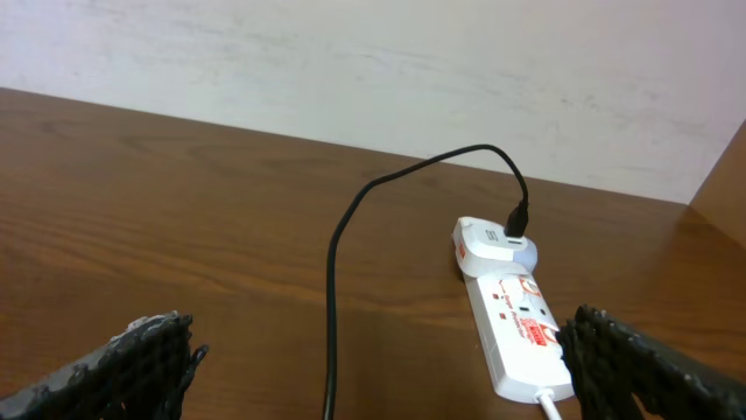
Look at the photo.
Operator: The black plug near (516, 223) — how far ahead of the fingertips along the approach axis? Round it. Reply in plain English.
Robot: The approach-axis offset between the TCP and the black plug near (516, 223) is 24 centimetres.
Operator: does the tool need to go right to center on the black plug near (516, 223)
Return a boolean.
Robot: true
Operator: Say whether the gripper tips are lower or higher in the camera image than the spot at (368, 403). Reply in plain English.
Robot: The gripper tips are higher in the camera image.
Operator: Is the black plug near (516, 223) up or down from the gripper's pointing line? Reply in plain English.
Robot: To aim directly at the black plug near (516, 223), the end effector must shift, in its own frame, down.
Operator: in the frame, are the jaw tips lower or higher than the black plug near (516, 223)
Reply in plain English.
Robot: In the frame, the jaw tips appear lower than the black plug near (516, 223).
